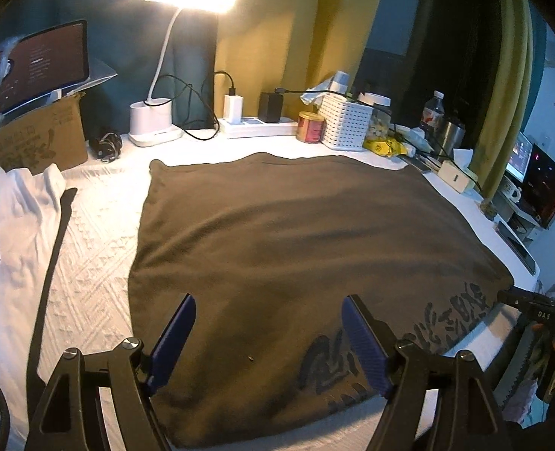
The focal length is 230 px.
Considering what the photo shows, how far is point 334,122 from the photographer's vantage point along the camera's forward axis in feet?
1.451

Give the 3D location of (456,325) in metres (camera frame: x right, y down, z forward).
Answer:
(0.192, 0.102, 0.174)

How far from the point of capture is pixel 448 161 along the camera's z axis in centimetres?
46.2

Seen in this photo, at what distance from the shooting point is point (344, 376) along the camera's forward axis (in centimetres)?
13.4

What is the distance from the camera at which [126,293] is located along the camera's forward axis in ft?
0.512

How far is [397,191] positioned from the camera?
0.356m

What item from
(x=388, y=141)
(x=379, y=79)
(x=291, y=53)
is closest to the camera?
(x=291, y=53)

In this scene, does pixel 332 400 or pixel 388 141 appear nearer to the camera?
pixel 332 400

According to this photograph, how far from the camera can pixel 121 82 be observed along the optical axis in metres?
0.309

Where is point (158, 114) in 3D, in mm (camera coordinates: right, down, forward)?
(-230, -222, 372)

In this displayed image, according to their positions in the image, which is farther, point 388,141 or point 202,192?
point 388,141

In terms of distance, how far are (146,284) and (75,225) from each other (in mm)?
140

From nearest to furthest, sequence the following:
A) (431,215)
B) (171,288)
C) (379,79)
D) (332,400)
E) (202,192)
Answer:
(332,400), (171,288), (202,192), (431,215), (379,79)

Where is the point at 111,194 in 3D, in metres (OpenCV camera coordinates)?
(-0.214, -0.043, 0.242)

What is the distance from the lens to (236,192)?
263 mm

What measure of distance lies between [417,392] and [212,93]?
0.533 m

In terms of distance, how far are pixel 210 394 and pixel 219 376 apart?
0.046 ft

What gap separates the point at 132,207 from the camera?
23.3 cm

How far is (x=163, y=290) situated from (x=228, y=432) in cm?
11.6

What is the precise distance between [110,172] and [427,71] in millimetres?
1231

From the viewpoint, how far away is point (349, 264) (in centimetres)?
22.1

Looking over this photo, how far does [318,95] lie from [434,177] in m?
0.352

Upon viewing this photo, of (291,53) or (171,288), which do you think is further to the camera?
(291,53)
